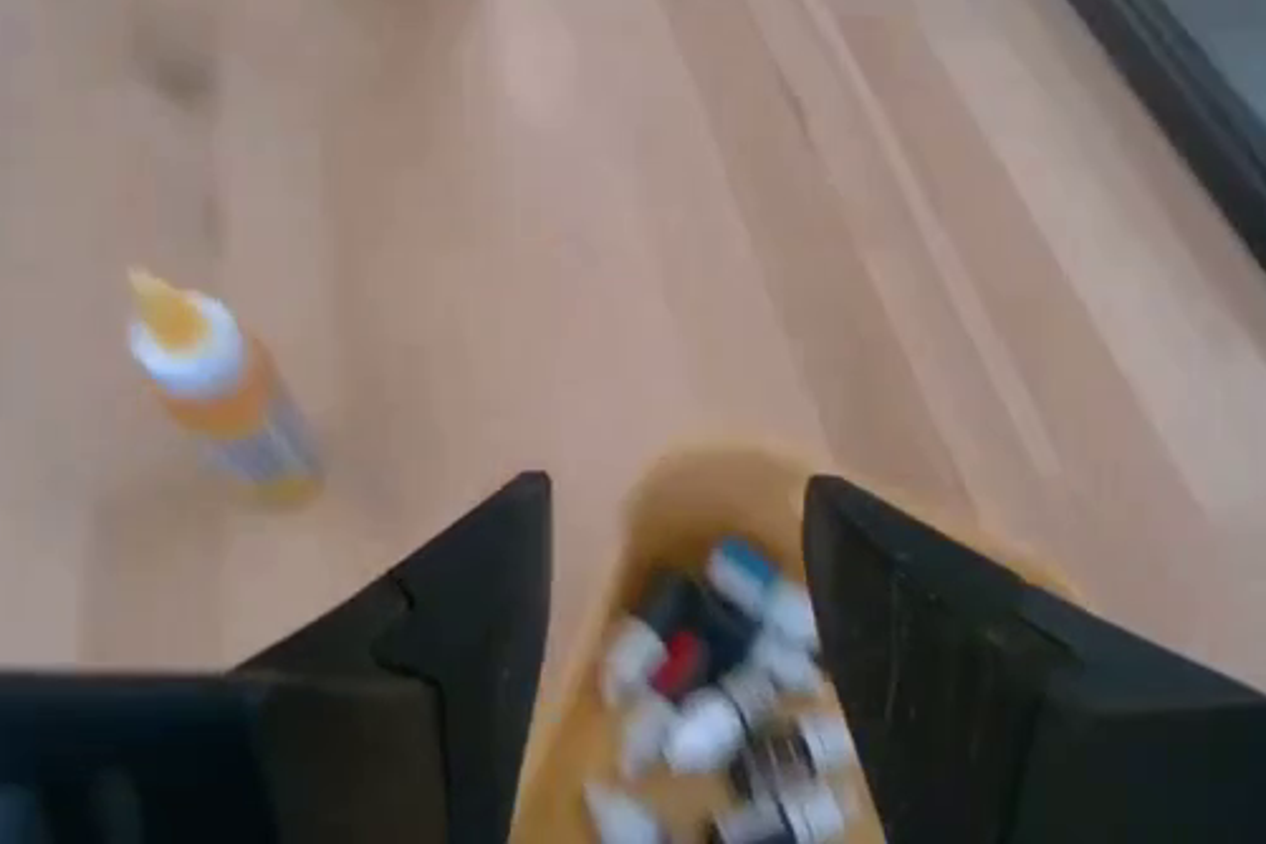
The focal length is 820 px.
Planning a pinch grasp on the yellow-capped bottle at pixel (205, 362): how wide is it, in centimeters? 3.3cm
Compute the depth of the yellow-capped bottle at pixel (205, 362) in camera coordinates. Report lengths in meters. 0.232m
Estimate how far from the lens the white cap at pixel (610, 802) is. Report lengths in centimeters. 25.4cm
